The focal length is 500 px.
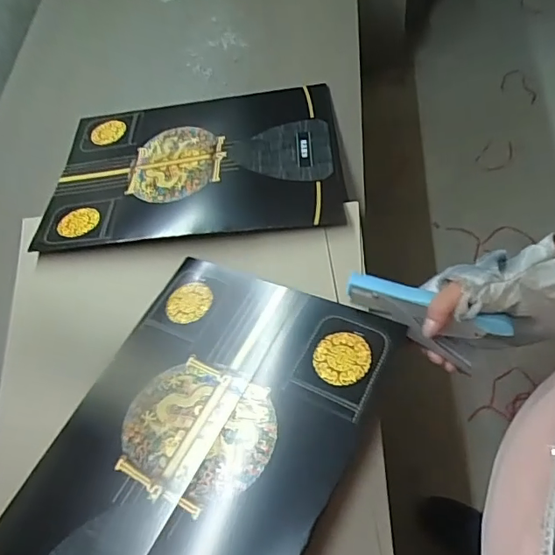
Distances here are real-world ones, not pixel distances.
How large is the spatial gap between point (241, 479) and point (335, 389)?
113mm

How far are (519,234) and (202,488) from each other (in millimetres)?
1331

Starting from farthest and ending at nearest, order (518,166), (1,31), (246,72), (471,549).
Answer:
1. (518,166)
2. (1,31)
3. (471,549)
4. (246,72)

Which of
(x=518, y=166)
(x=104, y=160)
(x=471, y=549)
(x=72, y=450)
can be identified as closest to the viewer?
(x=72, y=450)

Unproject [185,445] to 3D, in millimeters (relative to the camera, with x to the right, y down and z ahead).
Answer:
(-86, 156, 467)

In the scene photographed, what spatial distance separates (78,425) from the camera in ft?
1.728

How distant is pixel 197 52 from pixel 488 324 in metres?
0.678

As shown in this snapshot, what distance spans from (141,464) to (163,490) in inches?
1.42

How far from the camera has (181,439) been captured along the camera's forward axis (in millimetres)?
472

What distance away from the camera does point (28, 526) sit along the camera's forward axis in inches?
19.15

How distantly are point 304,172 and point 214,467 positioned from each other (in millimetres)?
374

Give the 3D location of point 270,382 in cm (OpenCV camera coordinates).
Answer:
(-0.7, 10.0, 48.0)

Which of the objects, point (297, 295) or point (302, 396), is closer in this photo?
point (302, 396)

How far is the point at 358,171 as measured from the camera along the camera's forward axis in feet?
2.298

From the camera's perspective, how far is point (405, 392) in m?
1.299

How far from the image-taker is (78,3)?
0.949m

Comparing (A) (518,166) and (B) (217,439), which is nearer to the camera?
(B) (217,439)

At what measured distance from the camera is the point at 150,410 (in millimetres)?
500

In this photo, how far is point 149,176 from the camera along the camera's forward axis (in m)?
0.683

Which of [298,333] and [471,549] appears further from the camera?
[471,549]

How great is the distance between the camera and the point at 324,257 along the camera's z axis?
59.2 cm

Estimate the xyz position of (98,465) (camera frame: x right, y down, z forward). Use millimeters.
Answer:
(-184, 193, 516)

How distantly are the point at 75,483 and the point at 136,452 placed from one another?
0.088 metres
